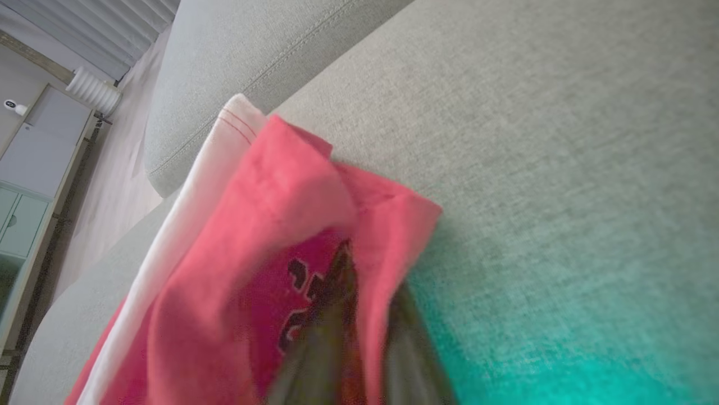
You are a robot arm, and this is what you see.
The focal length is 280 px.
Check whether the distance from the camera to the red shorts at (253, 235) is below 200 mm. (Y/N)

Y

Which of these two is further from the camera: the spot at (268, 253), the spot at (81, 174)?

the spot at (81, 174)

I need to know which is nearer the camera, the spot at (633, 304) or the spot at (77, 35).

the spot at (633, 304)

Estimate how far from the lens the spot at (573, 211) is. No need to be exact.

77 mm

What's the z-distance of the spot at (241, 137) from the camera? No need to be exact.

136 mm

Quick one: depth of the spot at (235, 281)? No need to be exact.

80 mm

